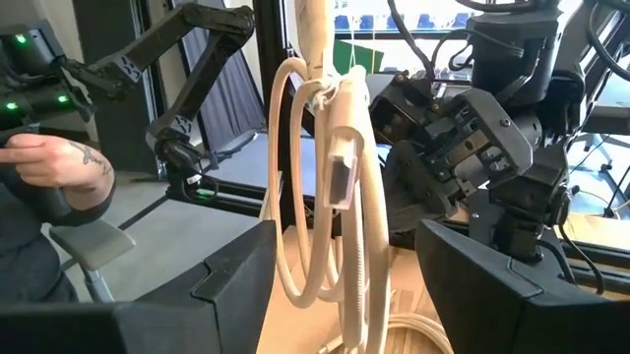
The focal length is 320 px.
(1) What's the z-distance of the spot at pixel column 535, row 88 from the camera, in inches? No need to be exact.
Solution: 10 in
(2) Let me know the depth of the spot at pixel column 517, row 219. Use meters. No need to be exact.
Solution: 0.42 m
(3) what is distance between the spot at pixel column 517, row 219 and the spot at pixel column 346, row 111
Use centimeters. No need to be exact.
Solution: 42 cm
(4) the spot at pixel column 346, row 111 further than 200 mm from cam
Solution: nope
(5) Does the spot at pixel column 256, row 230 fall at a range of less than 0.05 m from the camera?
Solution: nope
